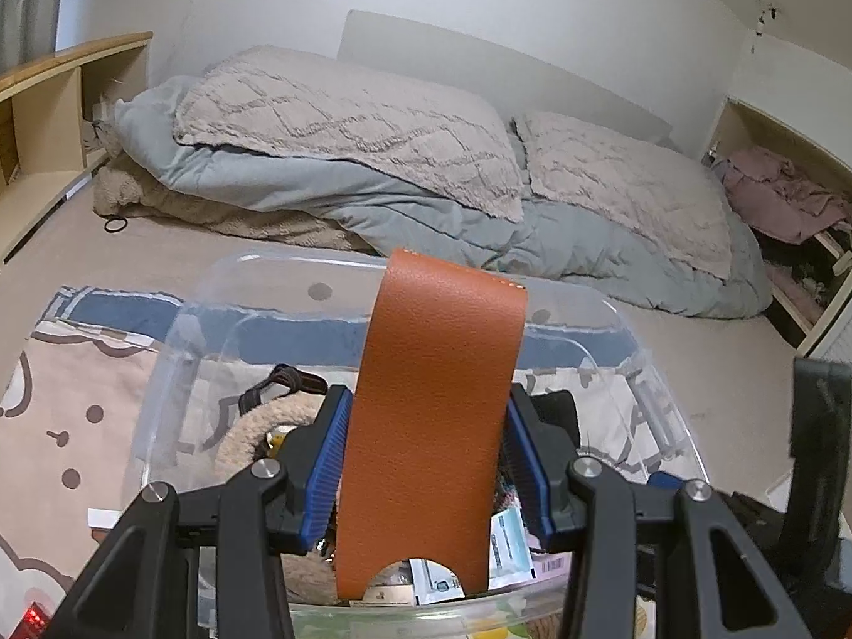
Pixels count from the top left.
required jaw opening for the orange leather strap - 0.043 m
